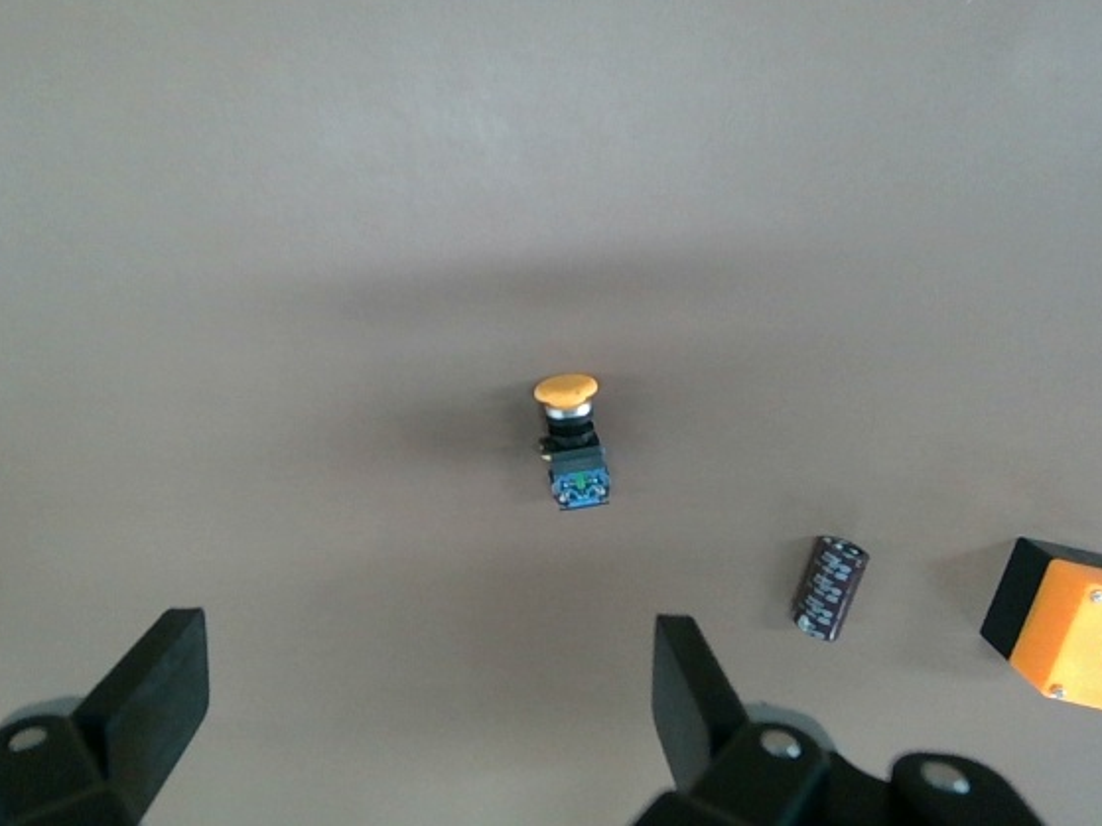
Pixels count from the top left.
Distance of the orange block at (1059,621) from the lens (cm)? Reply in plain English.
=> The camera is separated from the orange block at (1059,621) by 46 cm.
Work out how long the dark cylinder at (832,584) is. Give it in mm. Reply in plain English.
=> The longest measurement of the dark cylinder at (832,584) is around 67 mm.
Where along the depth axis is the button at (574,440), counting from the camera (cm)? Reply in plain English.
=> Seen from the camera, the button at (574,440) lies at a depth of 47 cm.
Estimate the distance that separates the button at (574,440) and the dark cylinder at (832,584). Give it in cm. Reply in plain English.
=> Measured in 3D, the distance from the button at (574,440) to the dark cylinder at (832,584) is 19 cm.
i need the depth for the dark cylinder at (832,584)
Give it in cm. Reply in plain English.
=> Seen from the camera, the dark cylinder at (832,584) lies at a depth of 49 cm.
